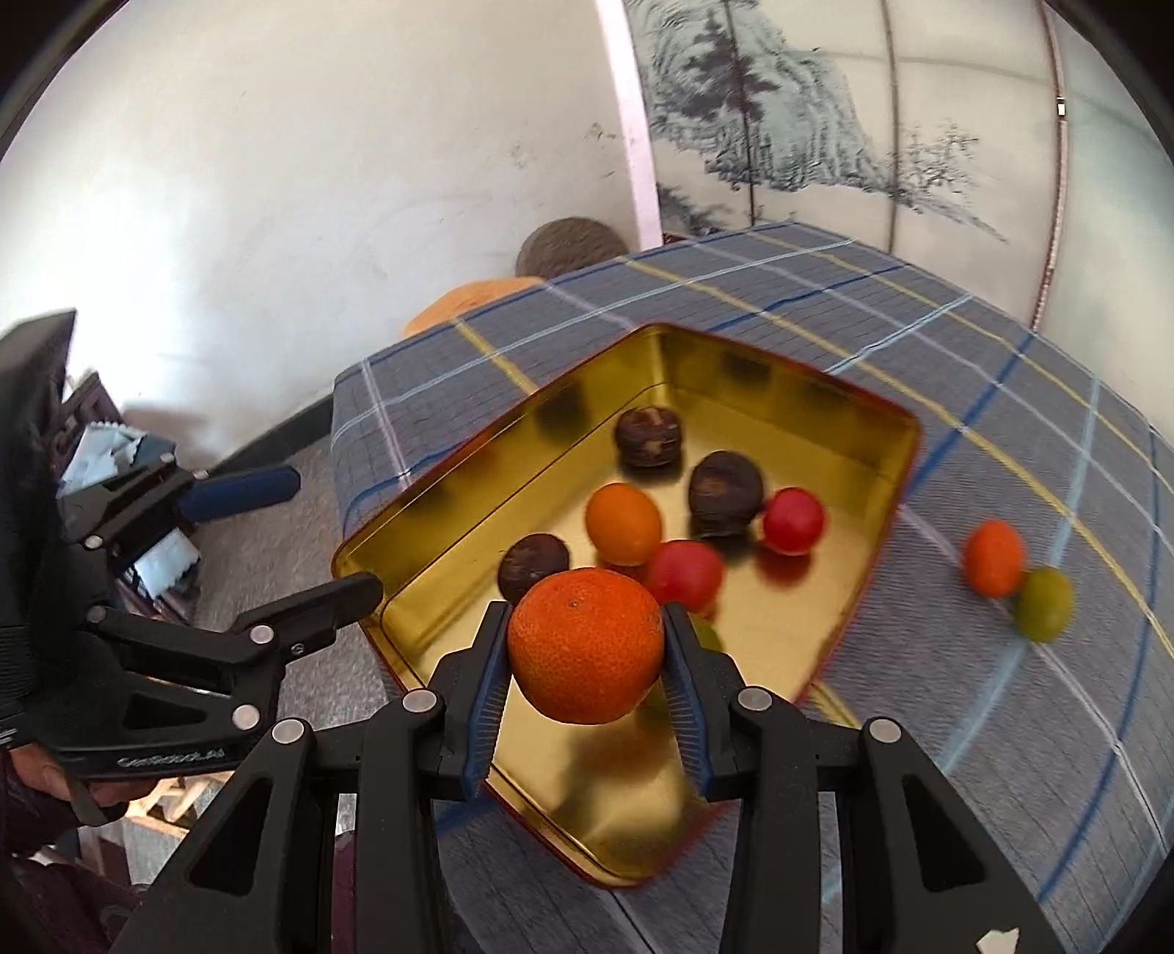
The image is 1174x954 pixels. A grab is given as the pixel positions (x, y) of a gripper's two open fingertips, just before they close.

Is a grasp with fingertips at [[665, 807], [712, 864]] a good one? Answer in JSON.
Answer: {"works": true}

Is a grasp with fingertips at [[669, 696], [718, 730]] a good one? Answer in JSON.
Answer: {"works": false, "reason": "misses"}

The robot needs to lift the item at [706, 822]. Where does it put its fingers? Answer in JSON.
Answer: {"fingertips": [[659, 814], [716, 859]]}

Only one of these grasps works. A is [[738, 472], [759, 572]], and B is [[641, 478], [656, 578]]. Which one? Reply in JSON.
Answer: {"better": "A", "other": "misses"}

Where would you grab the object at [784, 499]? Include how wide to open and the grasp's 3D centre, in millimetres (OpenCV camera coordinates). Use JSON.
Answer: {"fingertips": [[731, 562], [769, 485]], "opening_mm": 53, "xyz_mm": [80, 11, 204]}

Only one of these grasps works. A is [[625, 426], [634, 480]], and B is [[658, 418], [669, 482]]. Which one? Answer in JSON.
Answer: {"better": "B", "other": "blocked"}

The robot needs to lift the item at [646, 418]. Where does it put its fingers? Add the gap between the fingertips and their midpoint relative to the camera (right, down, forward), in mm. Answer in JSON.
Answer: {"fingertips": [[599, 476], [701, 424]], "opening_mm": 70, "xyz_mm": [39, -28, 250]}

